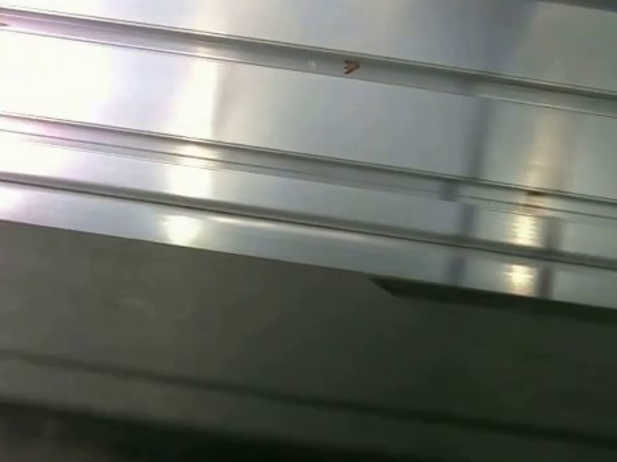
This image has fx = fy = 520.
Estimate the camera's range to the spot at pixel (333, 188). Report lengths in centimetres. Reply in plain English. 20 centimeters, roughly.
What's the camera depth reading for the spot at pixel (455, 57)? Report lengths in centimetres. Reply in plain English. The camera is 20 centimeters from the spot at pixel (455, 57).
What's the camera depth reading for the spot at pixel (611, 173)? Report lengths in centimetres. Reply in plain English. 20 centimeters from the camera.
